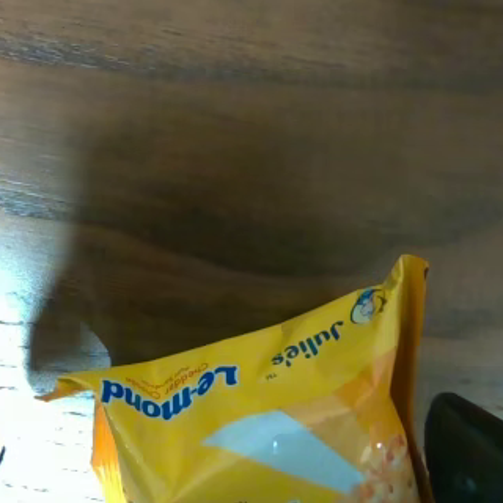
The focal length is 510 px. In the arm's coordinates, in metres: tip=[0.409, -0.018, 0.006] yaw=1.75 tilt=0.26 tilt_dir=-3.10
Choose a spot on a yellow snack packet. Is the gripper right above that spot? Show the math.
Yellow snack packet: at (257, 440)
Spot straight below the gripper: (200, 436)
Error right in the image ≈ 0.008 m
Error up in the image ≈ 0.007 m
Image right, in the arm's axes = (cos(yaw), sin(yaw)) = (cos(1.75), sin(1.75)) = (-0.178, 0.984)
Image up, in the arm's axes = (-sin(yaw), cos(yaw)) = (-0.984, -0.178)
Move = error right × image right + error up × image up = 0.008 × (-0.178, 0.984) + 0.007 × (-0.984, -0.178) = (-0.008, 0.007) m
Goal = tip + move = (0.409, -0.018) + (-0.008, 0.007) = (0.401, -0.011) m
Distance to move = √((-0.008)² + 0.007²) = 0.011 m
Lined up (within 0.02 m)? 0.011 < 0.02, so yes
